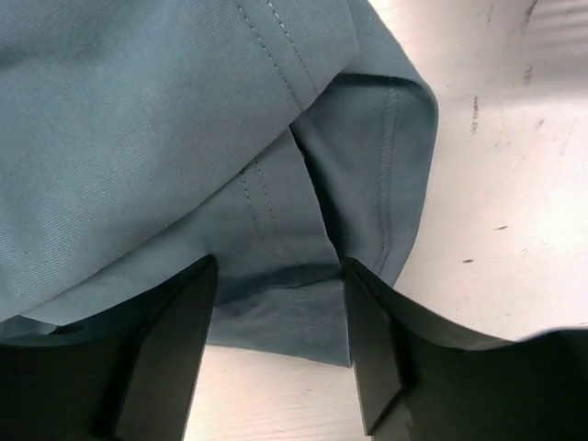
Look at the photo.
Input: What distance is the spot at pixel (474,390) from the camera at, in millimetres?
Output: About 49 millimetres
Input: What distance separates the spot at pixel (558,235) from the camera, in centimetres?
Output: About 17.0 centimetres
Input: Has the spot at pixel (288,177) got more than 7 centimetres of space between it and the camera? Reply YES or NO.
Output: YES
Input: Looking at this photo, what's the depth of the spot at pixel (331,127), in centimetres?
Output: About 13.9 centimetres
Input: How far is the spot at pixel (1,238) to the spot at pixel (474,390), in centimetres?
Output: About 12.2 centimetres
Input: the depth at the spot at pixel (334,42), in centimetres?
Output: About 10.1 centimetres
